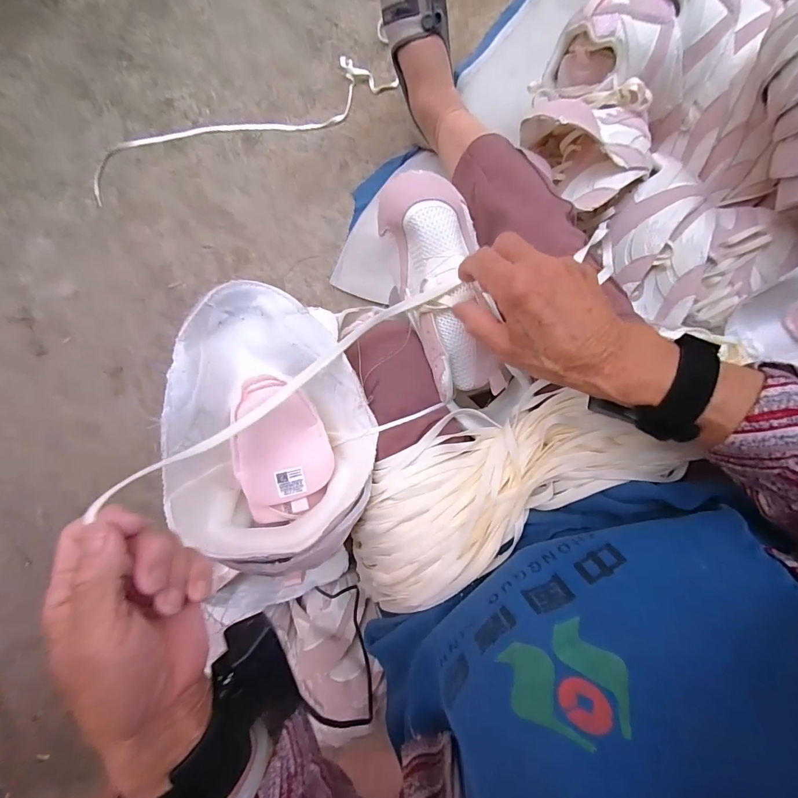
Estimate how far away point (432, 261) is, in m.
0.34
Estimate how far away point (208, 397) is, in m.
0.29
